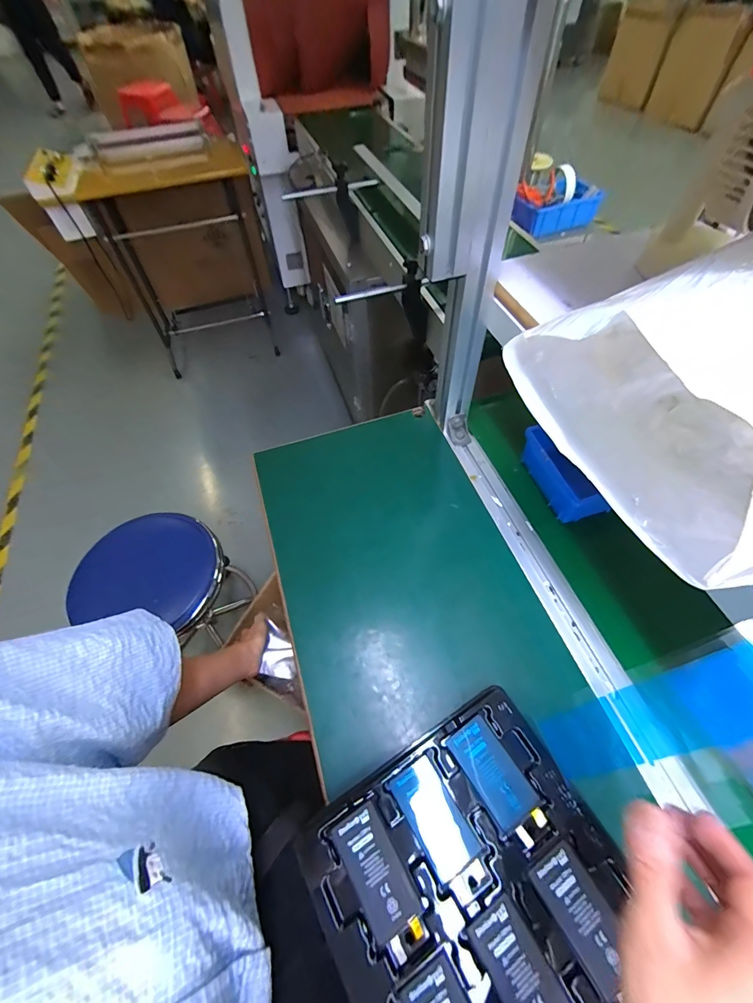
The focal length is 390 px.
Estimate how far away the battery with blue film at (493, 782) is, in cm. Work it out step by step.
Endpoints: (460, 728), (525, 820)
Physical size: about 10.3 cm
Apparent size = sqrt((525 - 460)^2 + (820 - 728)^2) = 113 px
Depth = focal length * physical size / apparent size = 390 * 10.3 / 113 = 35.5 cm
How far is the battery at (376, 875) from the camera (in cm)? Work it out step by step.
Endpoints: (351, 814), (402, 932)
Physical size: about 10.7 cm
Apparent size = sqrt((402 - 351)^2 + (932 - 814)^2) = 129 px
Depth = focal length * physical size / apparent size = 390 * 10.7 / 129 = 32.3 cm
